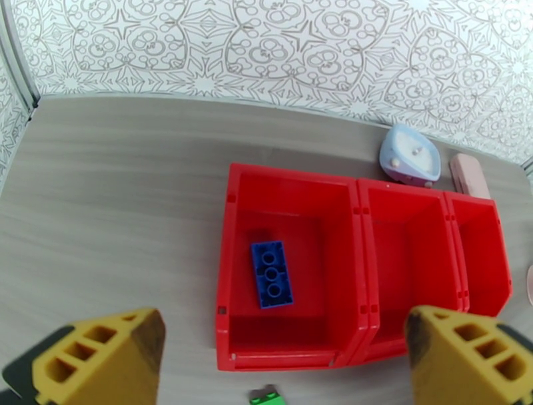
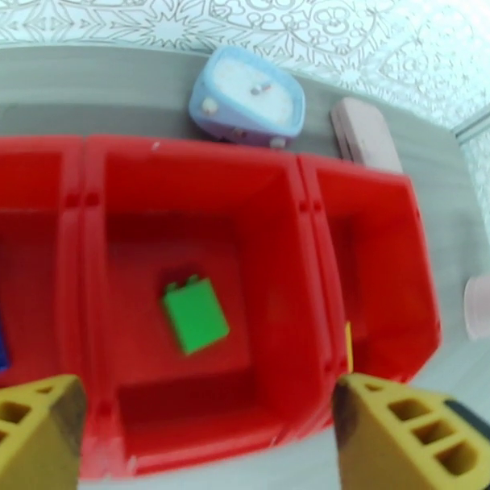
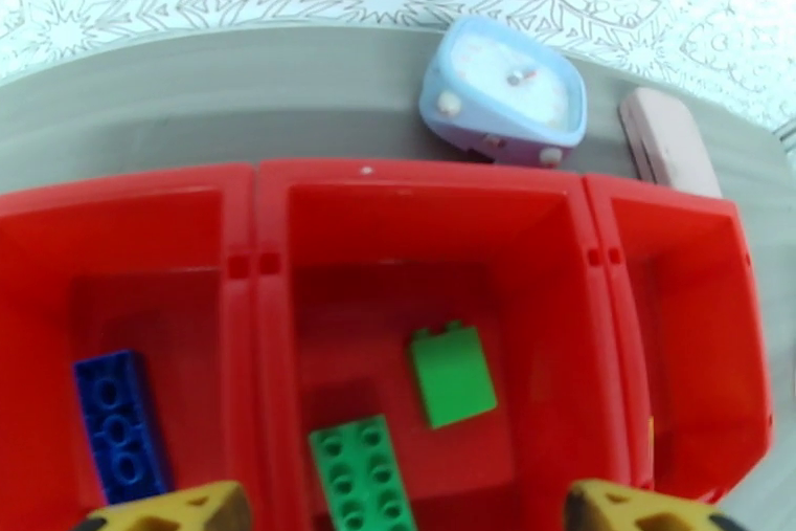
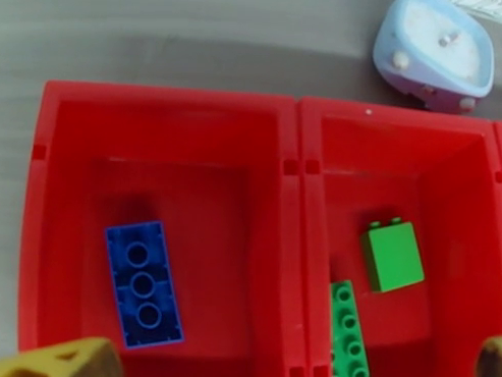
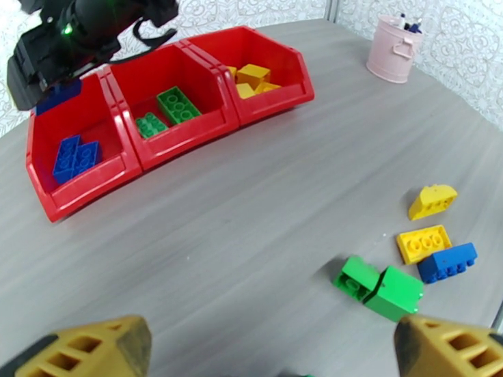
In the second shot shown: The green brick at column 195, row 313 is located 11 cm from the end effector's fingertips.
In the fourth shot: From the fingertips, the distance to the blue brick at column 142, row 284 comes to 14 cm.
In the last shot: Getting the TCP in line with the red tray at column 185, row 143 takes 9 cm to the left and 0 cm up.
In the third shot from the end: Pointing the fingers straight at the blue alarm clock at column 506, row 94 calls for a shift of 6 cm to the right and 8 cm up.
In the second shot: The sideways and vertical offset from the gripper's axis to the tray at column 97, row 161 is 5 cm to the left and 5 cm up.
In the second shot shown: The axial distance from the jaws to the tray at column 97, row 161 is 9 cm.
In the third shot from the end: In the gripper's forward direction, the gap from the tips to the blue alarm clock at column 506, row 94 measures 18 cm.
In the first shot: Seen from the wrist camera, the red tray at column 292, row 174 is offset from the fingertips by 1 cm to the right.
